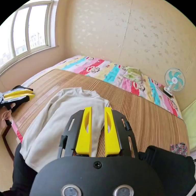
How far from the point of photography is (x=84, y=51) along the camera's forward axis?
136.8cm

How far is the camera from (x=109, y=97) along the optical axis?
58.6 cm

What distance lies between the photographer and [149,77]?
3.599 ft

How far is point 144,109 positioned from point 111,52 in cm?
113.4

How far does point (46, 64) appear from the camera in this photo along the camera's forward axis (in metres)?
1.16

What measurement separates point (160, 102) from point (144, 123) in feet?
1.59

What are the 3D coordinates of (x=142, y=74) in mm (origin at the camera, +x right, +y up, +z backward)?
(775, 441, -1128)

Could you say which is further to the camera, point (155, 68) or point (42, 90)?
point (155, 68)

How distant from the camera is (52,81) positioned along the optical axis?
671 millimetres

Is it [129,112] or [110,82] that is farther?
[110,82]

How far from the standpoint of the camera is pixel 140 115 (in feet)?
1.60

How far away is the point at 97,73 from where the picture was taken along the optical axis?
2.846 feet

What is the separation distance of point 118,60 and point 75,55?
964mm

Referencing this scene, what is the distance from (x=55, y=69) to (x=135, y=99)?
1054 millimetres

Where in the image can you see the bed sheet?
(118,74)

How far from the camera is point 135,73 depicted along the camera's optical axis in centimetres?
96.3

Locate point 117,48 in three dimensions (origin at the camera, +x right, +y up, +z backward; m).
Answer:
(0.332, 0.868, -1.097)

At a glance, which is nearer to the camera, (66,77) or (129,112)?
(129,112)
